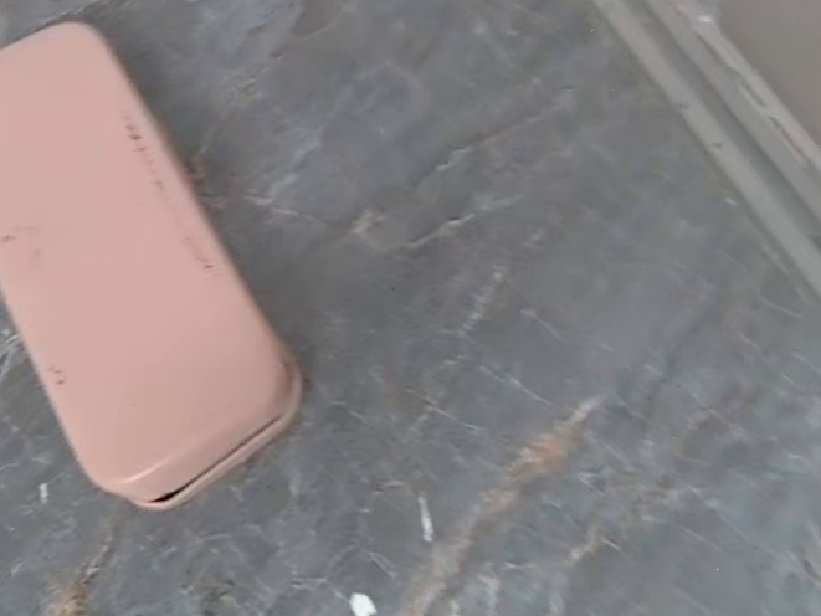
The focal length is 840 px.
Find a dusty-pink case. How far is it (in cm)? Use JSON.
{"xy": [164, 368], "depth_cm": 26.4}
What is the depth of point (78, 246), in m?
0.278
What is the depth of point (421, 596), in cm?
26.9
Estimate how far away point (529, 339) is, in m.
0.297
